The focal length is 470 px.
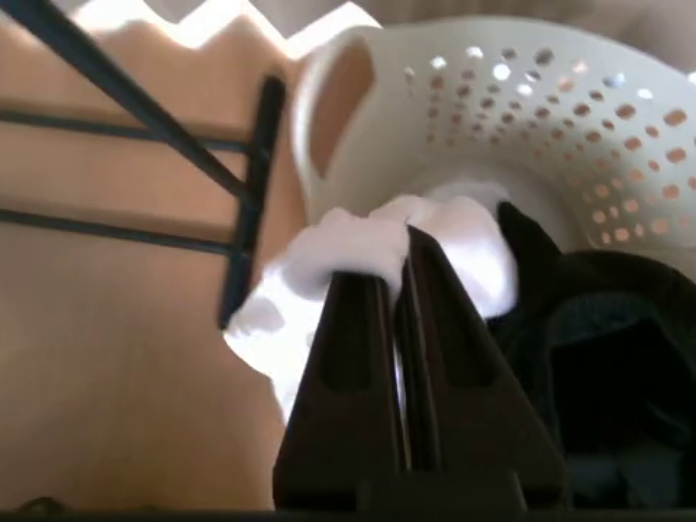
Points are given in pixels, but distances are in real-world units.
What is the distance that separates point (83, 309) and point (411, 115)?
23.23 inches

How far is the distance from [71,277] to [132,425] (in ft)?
0.836

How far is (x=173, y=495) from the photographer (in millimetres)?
714

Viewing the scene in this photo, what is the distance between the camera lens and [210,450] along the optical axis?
718mm

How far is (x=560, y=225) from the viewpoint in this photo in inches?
26.65

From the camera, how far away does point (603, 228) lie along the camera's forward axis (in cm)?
62.7

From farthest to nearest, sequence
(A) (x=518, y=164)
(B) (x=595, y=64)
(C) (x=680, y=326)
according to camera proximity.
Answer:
(A) (x=518, y=164) > (B) (x=595, y=64) > (C) (x=680, y=326)

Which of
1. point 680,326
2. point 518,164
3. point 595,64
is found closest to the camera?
point 680,326

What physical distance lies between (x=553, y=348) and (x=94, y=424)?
68.2cm

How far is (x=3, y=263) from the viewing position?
771mm

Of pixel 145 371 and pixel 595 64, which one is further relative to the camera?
pixel 145 371

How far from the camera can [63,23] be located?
28.2 centimetres

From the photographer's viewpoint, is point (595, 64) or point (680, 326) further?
point (595, 64)

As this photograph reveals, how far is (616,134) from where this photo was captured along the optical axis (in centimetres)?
52.5

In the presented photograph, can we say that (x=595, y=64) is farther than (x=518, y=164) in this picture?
No

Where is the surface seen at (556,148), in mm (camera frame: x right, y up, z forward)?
(273, 147, 614)

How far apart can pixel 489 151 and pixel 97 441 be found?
0.733 metres

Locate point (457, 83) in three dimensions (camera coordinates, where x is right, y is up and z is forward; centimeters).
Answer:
(12.0, 19.4, 51.4)

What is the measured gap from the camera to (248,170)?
74.3 centimetres

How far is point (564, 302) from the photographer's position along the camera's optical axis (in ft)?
1.232

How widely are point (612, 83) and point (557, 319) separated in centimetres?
26.3

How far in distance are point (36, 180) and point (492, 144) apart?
28.57 inches

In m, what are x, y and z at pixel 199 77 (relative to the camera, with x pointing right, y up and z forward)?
(-0.247, 0.306, 0.790)
